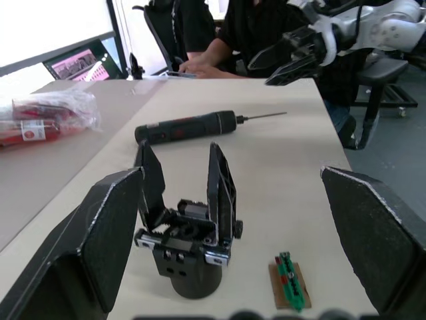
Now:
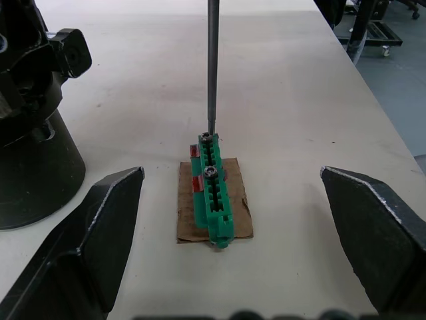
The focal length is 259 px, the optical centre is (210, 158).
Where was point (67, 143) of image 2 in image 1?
hidden
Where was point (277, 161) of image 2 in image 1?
[319, 265]
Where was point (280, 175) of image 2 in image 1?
[321, 273]
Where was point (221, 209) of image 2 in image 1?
[298, 294]
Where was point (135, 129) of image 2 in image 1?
[240, 242]
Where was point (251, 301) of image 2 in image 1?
out of view
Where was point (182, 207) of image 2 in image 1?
[275, 290]
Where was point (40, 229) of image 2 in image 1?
[210, 300]
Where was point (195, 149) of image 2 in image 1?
[278, 259]
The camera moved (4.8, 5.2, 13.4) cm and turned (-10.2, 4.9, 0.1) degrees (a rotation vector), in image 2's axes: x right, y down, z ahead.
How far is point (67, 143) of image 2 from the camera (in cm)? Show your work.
Same point in image 1: hidden, so can't triangulate
Depth by eye ~ 10.5 cm
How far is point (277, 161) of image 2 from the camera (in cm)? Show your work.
Same point in image 1: (319, 265)
Lens distortion: small
With the camera's turn undone = (319, 265) rotated by (10.2, -4.9, -0.1) degrees = (289, 212)
Disparity in y = 212 - 161 = 51 px
Pixels from centre = 212 - 158 = 54 px
Depth = (focal length * move down - pixels from centre * move ahead) / disparity = (259 * 5.2 - 54 * 13.4) / 51 = (1346.8 - 723.6) / 51 = 623.2 / 51 = 12.2 cm
